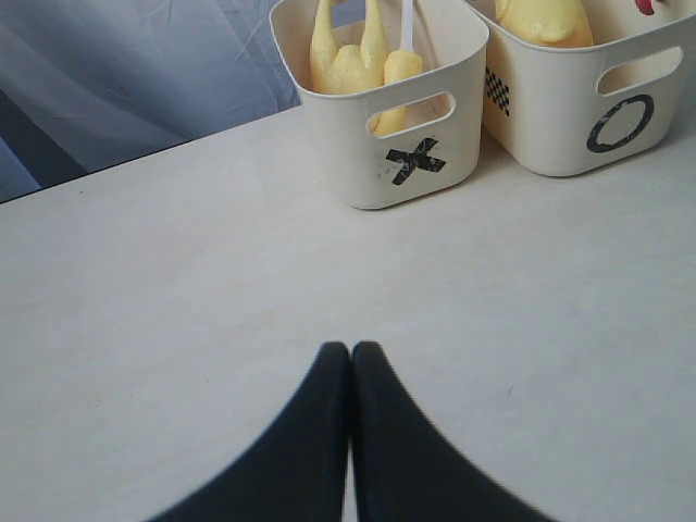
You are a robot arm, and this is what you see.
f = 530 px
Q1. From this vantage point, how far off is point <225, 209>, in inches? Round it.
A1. 23in

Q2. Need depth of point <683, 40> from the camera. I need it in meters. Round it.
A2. 0.44m

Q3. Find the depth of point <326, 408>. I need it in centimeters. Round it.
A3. 9cm

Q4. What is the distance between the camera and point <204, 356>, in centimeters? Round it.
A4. 46cm

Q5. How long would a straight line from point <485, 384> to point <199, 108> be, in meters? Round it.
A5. 0.66m

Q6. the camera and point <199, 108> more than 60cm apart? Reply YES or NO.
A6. YES

